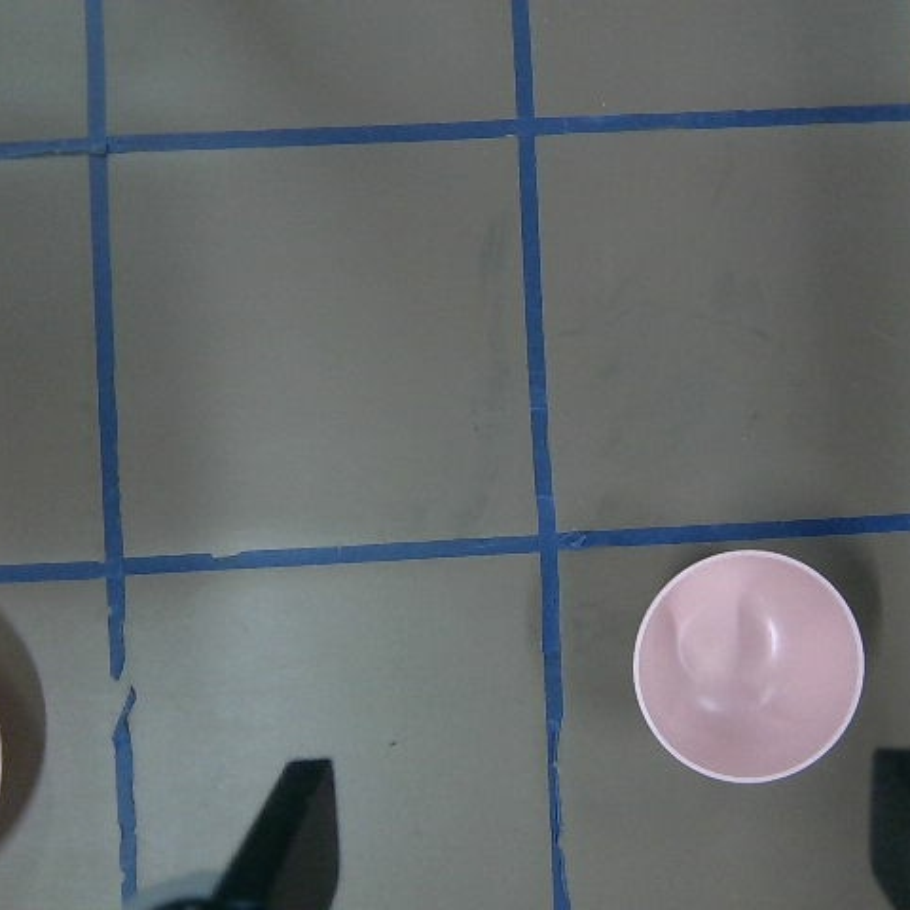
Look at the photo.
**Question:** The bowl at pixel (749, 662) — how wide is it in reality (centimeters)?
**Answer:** 12.3 cm

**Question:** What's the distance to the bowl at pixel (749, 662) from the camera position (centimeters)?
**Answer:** 50.8 cm

